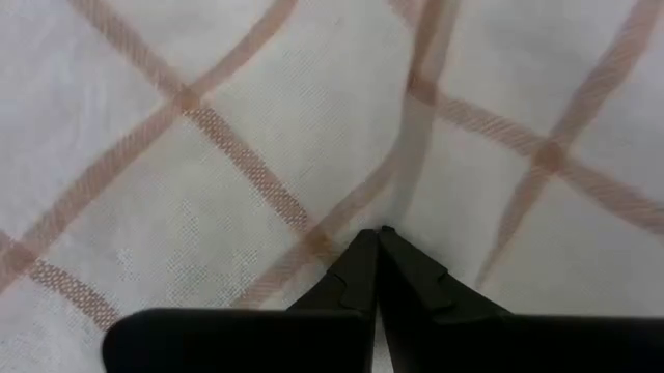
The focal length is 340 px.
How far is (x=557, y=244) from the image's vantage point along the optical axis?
112 millimetres

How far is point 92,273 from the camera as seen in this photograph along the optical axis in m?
0.096

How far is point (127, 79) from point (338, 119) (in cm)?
6.1

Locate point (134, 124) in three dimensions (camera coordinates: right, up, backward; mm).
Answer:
(-57, 19, -95)

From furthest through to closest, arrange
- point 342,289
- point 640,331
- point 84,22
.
point 84,22 > point 342,289 > point 640,331

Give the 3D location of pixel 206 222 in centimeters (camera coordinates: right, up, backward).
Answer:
(-3.8, -1.0, -9.9)

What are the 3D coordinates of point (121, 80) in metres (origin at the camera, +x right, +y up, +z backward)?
(-0.060, 0.031, -0.094)

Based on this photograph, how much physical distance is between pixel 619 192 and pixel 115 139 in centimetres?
16.0

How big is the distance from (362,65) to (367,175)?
33 mm

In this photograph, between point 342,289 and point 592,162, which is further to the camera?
point 592,162

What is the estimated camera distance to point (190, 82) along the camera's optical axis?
9.6 centimetres

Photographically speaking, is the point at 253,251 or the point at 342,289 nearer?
the point at 342,289

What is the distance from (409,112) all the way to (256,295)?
0.073m

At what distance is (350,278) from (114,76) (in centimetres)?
8.6

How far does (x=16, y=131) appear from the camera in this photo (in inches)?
3.64

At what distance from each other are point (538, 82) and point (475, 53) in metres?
0.023

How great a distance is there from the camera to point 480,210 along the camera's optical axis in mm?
107

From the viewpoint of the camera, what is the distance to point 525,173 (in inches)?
4.29

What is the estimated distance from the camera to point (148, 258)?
0.320ft

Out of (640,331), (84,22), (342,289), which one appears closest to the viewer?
(640,331)

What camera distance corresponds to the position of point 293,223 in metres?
0.101

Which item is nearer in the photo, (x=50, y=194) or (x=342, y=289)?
(x=342, y=289)

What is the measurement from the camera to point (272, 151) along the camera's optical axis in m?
0.099
